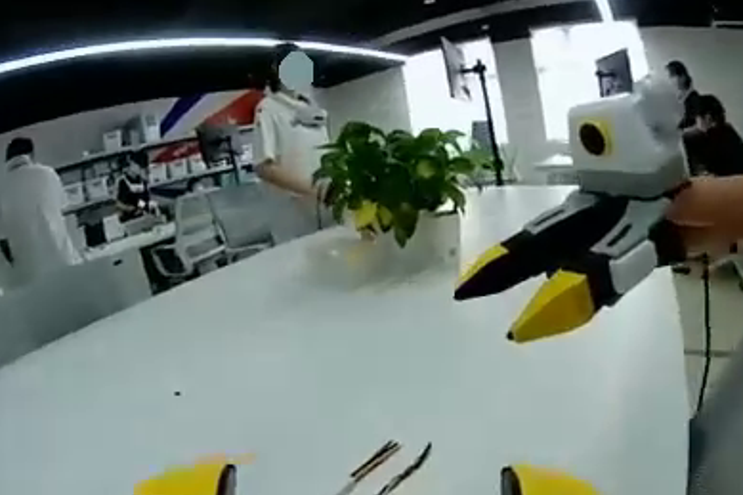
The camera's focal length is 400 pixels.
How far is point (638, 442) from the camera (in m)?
0.290
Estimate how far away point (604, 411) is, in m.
0.344
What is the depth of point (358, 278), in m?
0.892
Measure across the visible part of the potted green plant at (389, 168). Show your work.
Actual size ≈ 29.3 cm
Edge pixels: (338, 134), (448, 207)
Size in the image = sqrt((448 - 338)^2 + (207 - 134)^2) = 132 px
